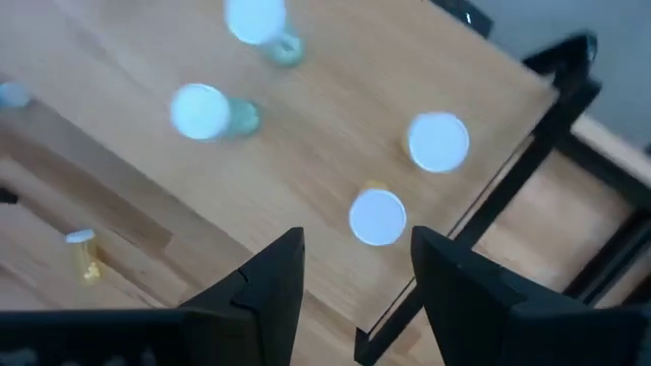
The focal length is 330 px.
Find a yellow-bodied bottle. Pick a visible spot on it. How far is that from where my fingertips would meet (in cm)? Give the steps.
Where the fingertips would meet: at (364, 238), depth ≈ 10.9 cm
Yellow-bodied bottle: at (378, 217), depth ≈ 15.2 cm
Forward = object depth - fingertip depth = 15.2 - 10.9 = 4.3 cm
Right of the fingertips ≈ 1.1 cm
Down from the fingertips ≈ -0.3 cm
Total distance = √(forward² + right² + down²) = √(4.3² + 1.1² + (-0.3)²) = 4.4 cm
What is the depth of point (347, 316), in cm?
22.6
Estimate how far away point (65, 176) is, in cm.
39.3
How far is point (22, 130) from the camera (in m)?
0.390
